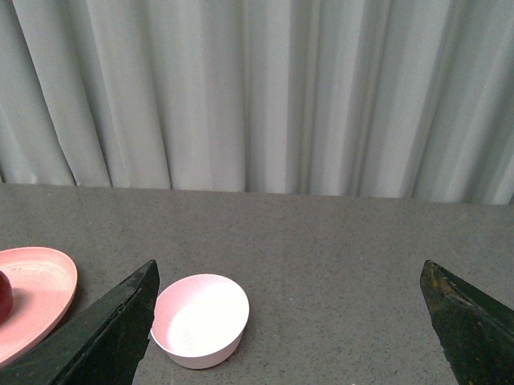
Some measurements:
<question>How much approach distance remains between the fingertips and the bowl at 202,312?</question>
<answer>225mm</answer>
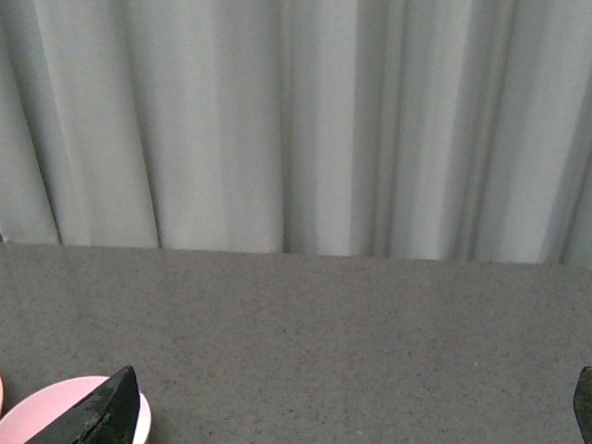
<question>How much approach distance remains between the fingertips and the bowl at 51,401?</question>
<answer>244mm</answer>
